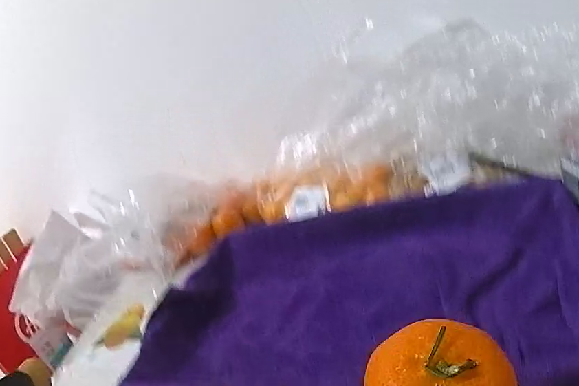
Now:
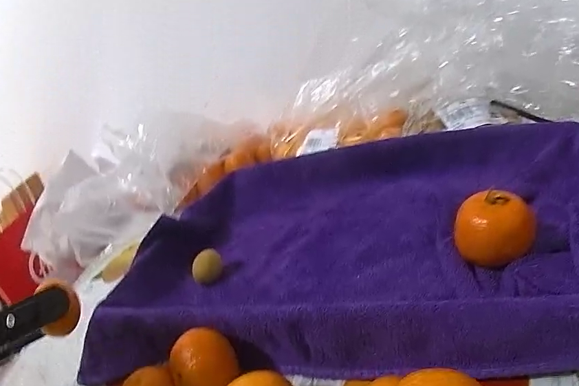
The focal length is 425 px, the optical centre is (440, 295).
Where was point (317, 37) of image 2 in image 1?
[295, 93]
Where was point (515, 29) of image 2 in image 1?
[487, 81]
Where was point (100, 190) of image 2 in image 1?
[98, 259]
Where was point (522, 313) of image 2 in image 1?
[533, 375]
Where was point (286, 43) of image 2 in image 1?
[264, 99]
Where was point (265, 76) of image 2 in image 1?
[245, 132]
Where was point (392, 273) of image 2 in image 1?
hidden
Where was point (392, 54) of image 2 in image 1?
[369, 108]
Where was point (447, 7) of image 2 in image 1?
[420, 60]
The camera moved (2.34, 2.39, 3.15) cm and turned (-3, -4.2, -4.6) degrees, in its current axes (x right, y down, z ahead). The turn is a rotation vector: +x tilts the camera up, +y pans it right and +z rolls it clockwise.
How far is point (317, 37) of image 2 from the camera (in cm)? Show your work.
Same point in image 1: (295, 93)
Lens distortion: too large to triangulate
Estimated depth ≈ 42.9 cm
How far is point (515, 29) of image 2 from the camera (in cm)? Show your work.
Same point in image 1: (487, 81)
Lens distortion: too large to triangulate
Estimated depth ≈ 36.4 cm
